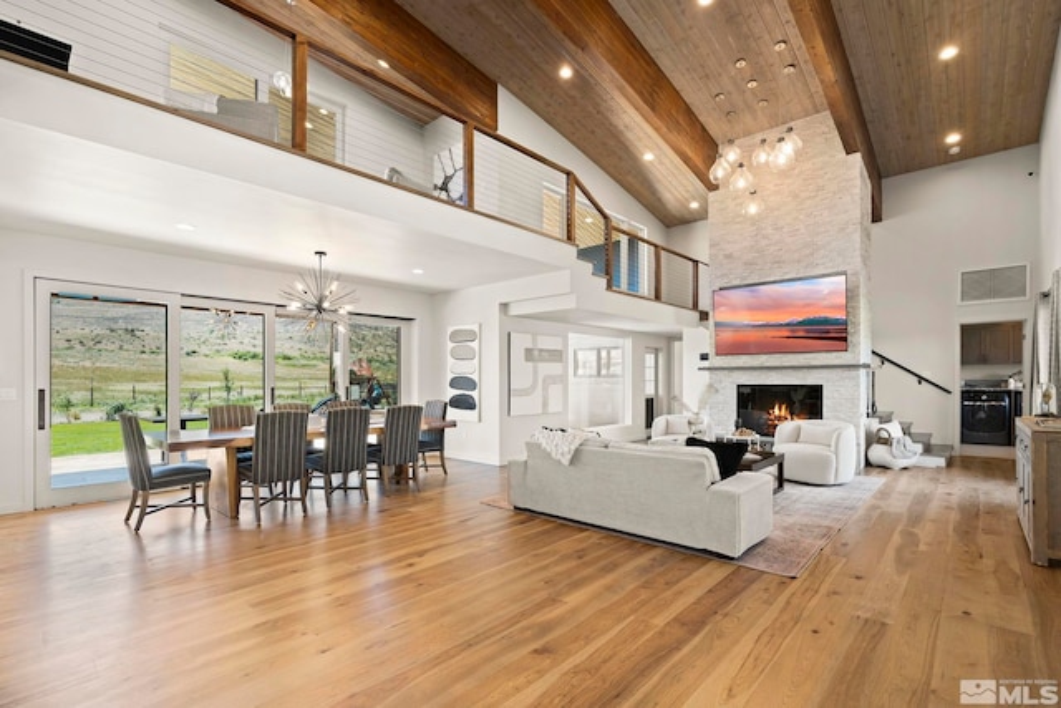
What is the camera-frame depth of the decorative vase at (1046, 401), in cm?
430.3
